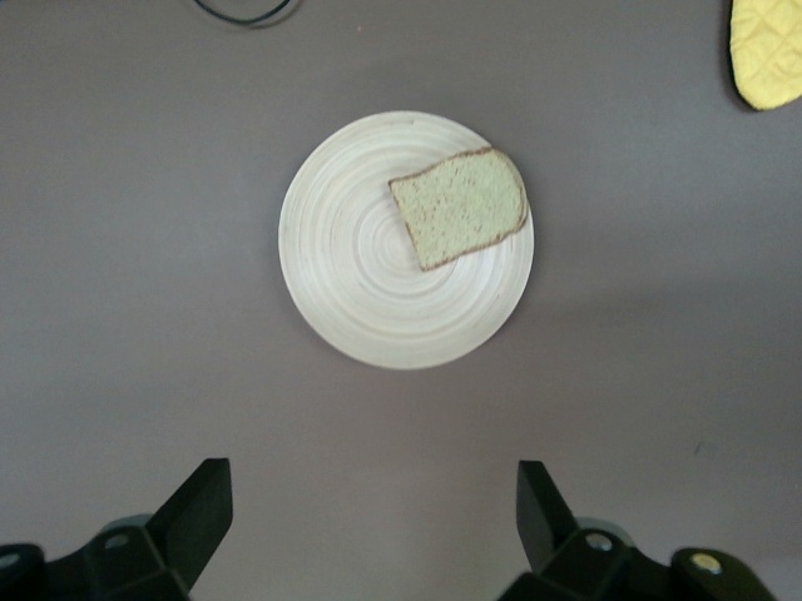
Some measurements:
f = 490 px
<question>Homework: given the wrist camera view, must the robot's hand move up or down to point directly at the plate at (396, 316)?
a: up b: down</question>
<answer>a</answer>
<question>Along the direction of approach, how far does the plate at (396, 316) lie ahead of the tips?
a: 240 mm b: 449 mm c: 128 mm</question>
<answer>b</answer>
